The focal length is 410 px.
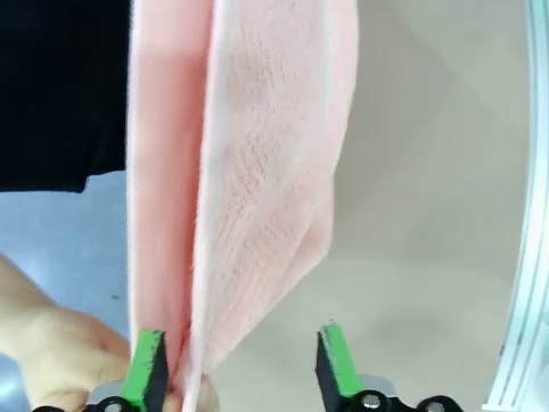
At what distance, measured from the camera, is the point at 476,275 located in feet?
1.69

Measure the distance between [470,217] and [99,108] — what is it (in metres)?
0.56

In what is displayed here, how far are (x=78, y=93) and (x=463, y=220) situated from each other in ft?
1.84

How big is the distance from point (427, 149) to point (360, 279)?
19.8 cm

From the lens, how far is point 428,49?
50.0 cm

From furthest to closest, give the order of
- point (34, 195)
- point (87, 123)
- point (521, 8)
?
point (34, 195) → point (87, 123) → point (521, 8)

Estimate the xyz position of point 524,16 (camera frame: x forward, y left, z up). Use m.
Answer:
(0.456, -0.347, 0.265)

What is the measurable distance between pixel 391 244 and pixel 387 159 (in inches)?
4.42

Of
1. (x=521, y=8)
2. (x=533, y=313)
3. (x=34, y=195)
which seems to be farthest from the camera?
(x=34, y=195)

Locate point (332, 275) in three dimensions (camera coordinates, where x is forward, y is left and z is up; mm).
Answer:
(568, -81, -97)

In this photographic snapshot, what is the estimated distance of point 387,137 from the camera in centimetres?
52.8

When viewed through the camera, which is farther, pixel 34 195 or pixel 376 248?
pixel 34 195

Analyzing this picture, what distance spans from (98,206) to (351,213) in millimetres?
1442

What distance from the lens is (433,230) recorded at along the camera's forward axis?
0.53 metres

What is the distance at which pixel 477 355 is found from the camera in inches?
20.54

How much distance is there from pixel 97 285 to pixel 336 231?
5.024ft

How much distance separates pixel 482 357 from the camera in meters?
0.52

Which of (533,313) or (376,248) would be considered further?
(533,313)

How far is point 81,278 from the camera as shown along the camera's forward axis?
5.855ft

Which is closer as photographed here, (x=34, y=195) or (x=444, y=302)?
(x=444, y=302)

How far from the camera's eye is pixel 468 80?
1.612 ft

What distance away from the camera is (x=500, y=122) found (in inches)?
19.12

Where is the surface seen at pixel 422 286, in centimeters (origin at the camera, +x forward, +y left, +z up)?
(53.7, -20.4, -10.7)
